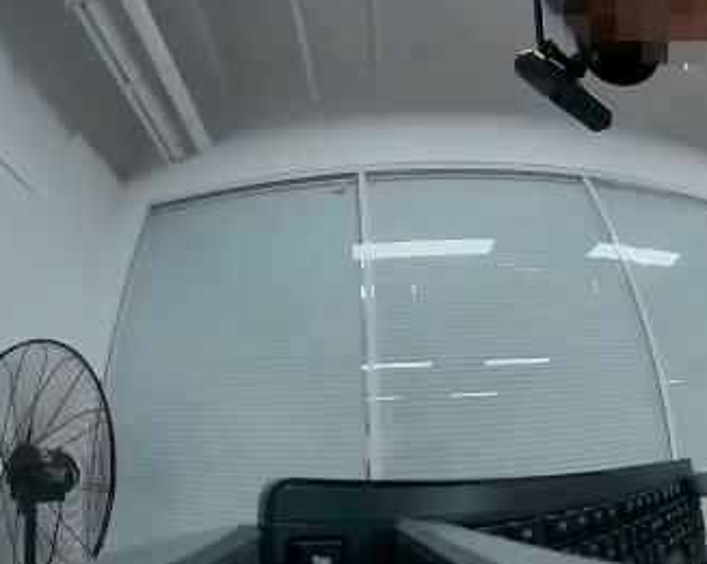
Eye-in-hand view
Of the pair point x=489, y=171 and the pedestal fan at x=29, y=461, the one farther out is point x=489, y=171.
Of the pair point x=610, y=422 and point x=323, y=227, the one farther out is point x=323, y=227.
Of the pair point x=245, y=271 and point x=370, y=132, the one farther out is point x=370, y=132.
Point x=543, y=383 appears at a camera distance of 37.9 inches.
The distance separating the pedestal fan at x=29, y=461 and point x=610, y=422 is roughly 70.4 inches.
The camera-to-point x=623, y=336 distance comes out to 40.9 inches.
